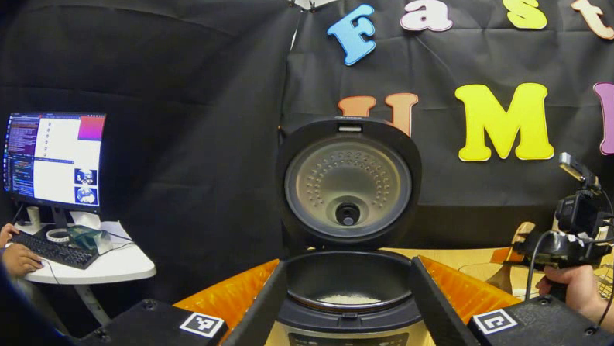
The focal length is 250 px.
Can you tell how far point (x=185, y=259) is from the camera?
80.3 cm.
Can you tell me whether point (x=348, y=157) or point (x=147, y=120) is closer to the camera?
Point (x=348, y=157).
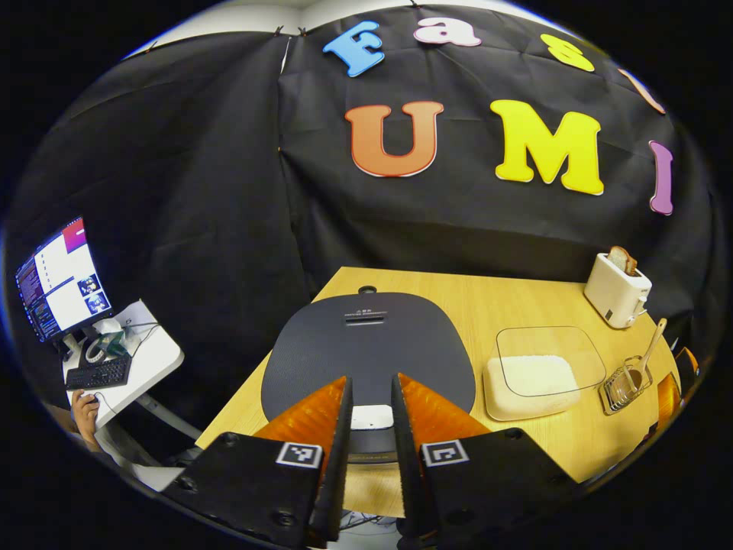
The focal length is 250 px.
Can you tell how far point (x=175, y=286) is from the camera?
63.5 cm.
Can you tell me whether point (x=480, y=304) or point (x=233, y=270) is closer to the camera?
Point (x=480, y=304).
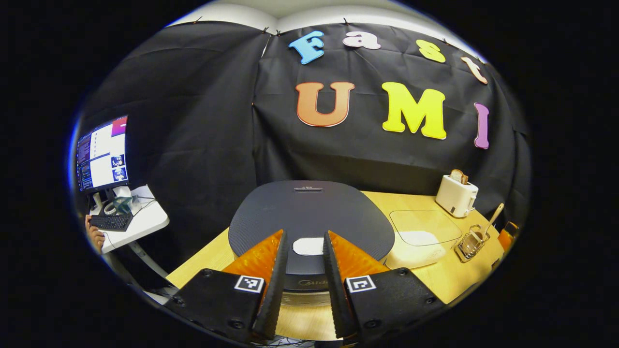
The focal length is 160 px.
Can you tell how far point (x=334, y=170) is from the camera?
74.1 cm.
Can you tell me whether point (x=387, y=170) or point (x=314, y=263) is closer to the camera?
Point (x=314, y=263).
